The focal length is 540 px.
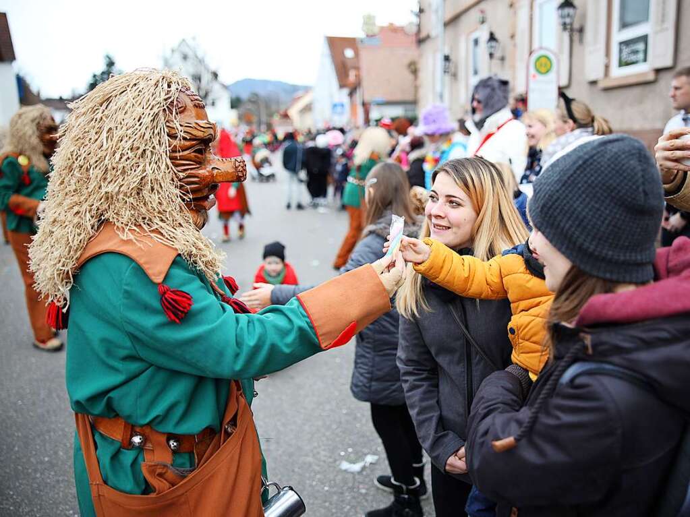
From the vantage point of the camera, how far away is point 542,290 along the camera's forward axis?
5.88 feet

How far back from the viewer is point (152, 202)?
1.55m

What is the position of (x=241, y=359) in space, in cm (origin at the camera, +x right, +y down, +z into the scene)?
(-29, 28, 149)

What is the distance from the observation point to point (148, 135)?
1.54m

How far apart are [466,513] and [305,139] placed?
26.0 m

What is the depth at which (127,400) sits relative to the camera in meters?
1.56

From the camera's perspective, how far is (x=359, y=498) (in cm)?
318

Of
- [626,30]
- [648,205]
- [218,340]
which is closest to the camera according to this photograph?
[648,205]

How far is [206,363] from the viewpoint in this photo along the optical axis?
1.48 m

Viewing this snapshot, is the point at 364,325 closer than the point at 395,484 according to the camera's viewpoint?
Yes

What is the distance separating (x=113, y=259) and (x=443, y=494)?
164 cm

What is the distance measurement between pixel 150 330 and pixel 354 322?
0.58 metres

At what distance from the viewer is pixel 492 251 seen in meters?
2.19

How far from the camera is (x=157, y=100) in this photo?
5.18 ft

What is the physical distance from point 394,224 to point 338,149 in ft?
48.4

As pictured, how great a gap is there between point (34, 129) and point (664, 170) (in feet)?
17.2

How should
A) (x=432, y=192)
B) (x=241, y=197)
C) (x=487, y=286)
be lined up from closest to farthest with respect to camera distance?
1. (x=487, y=286)
2. (x=432, y=192)
3. (x=241, y=197)

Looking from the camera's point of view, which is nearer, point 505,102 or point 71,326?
point 71,326

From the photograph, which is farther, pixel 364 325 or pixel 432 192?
pixel 432 192

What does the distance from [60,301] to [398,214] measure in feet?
8.22

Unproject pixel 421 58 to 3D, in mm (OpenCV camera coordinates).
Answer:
(2948, -7721, 20797)

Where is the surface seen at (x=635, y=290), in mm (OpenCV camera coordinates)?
(601, 66, 1114)

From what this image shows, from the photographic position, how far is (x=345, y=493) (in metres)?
3.21
